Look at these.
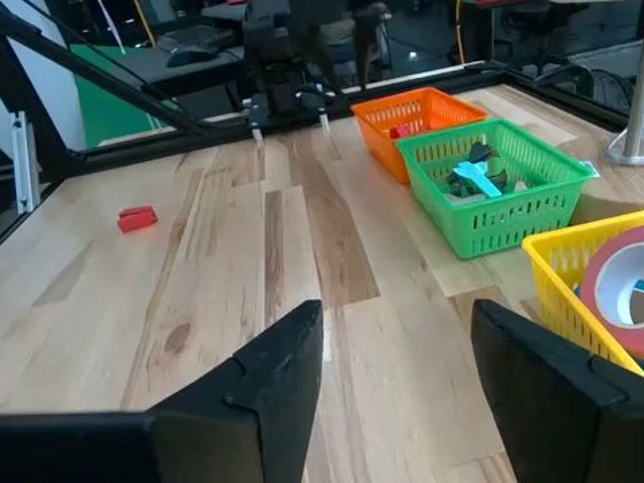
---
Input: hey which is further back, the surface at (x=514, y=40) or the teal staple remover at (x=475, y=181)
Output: The surface at (x=514, y=40)
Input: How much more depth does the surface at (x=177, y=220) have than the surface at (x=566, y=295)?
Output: Roughly 29.9 centimetres
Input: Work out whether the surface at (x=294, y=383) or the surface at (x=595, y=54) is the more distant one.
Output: The surface at (x=595, y=54)
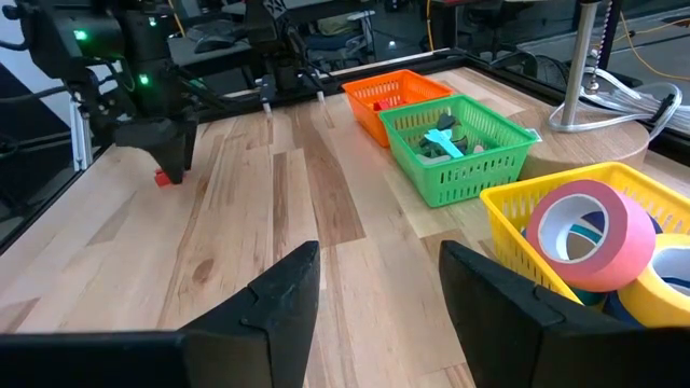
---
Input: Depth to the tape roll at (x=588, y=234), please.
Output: Roughly 23.5 centimetres
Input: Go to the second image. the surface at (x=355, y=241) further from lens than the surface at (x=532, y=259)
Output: Yes
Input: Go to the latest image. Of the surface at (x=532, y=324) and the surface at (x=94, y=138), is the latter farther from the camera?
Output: Yes
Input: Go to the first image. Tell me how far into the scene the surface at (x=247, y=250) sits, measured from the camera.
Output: Roughly 41.9 centimetres
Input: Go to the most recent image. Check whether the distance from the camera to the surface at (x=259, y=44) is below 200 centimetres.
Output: Yes
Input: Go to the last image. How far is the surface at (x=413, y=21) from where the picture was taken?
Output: Roughly 375.2 centimetres
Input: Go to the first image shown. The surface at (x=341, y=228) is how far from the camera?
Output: Roughly 41.7 centimetres
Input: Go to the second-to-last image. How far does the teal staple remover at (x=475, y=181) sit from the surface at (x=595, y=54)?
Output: Roughly 407.8 centimetres
